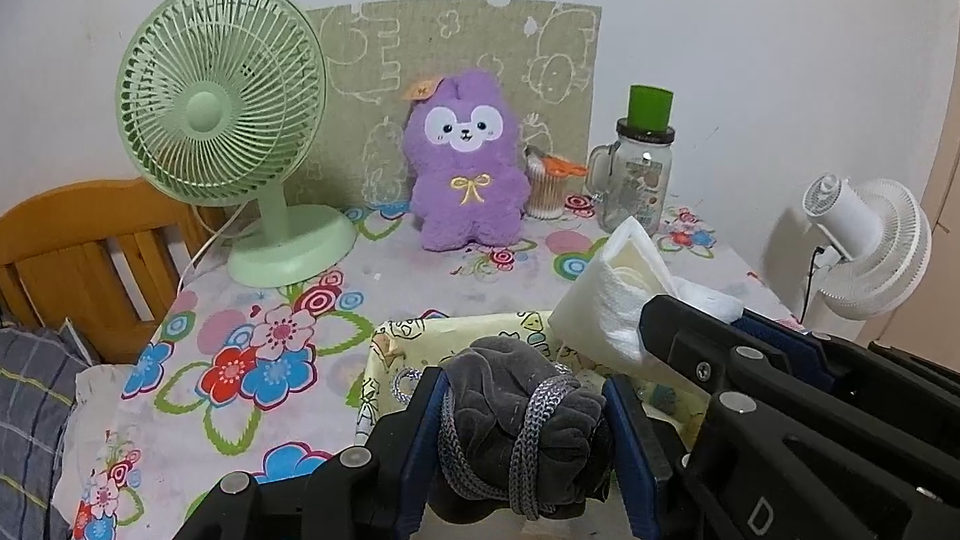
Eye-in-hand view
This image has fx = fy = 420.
- Once the image is turned upside down by a half-turn rotation, is the green desk fan on the right or left of the purple plush toy?
- Right
- A robot computes the horizontal offset from the purple plush toy to the green desk fan in image pixels, with x increasing rightward. Is that offset positive or negative?
- Negative
- Advising a photographer using on-camera flash on two matching objects: which risks being underexposed, the purple plush toy or the green desk fan?
- The purple plush toy
- A robot reported the green desk fan as the less distant object compared with the purple plush toy. Was that report accurate?
- Yes
